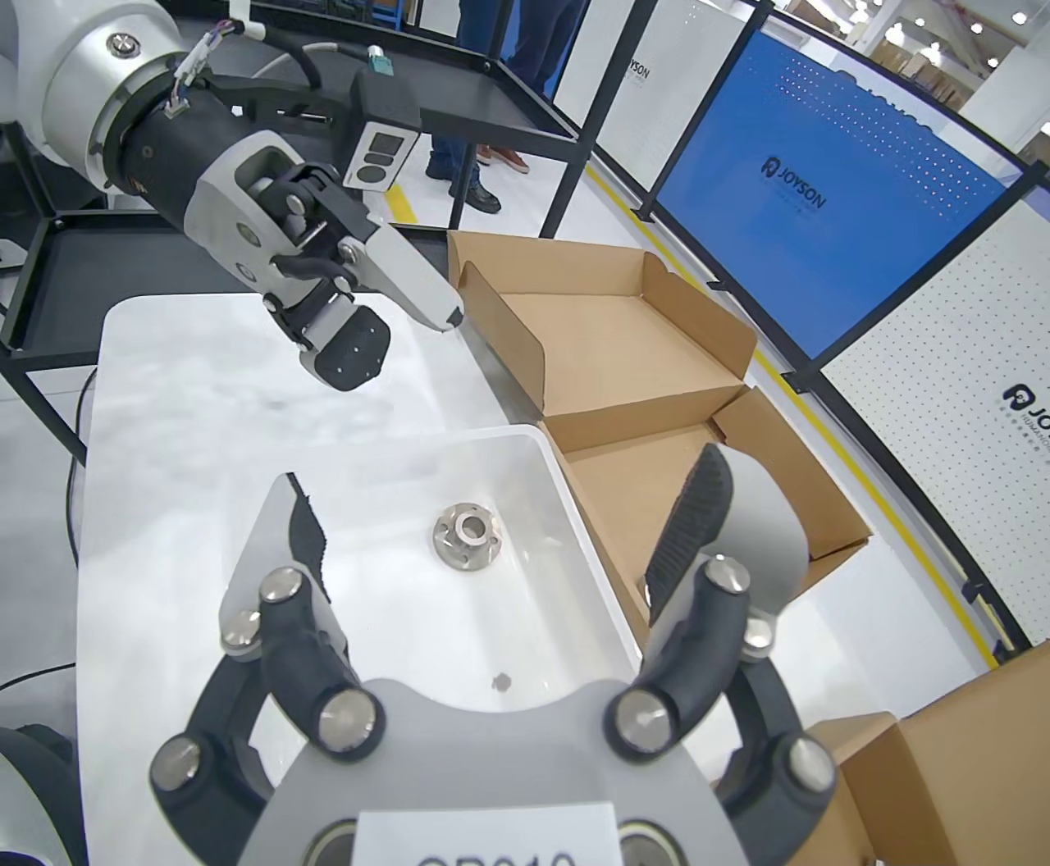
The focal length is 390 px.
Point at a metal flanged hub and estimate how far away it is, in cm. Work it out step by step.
Position in the image: (466, 536)
Edges: (455, 505), (475, 571)
Apparent span = sqrt((475 - 455)^2 + (571 - 505)^2) = 69 px
Actual span: about 5.5 cm
Distance from the camera = focal length * actual span / apparent span = 390 * 5.5 / 69 = 31.1 cm
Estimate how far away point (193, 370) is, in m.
0.321
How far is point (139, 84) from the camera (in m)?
0.134
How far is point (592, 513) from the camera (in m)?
0.301
